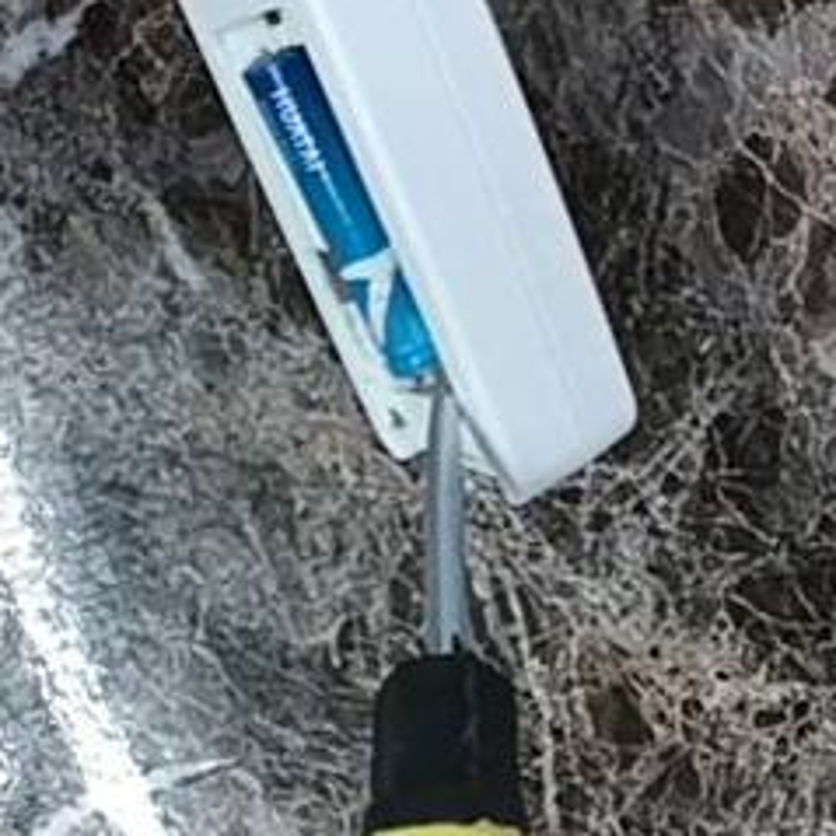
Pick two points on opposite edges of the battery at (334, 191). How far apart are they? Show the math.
Physical size ≈ 4.1 cm
Endpoints: (270, 52), (421, 379)
Apparent size = √((421 − 270)² + (379 − 52)²) = 360 px
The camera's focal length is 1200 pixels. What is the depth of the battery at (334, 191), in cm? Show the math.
Distance = focal length × physical size ÷ apparent size = 1200 × 4.1 ÷ 360 = 13.7 cm
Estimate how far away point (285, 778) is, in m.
0.200
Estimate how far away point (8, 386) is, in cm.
19.0
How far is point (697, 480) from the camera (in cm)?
19.0
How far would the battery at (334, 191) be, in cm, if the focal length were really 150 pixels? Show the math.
Distance = focal length × physical size ÷ apparent size = 150 × 4.1 ÷ 360 = 1.7 cm
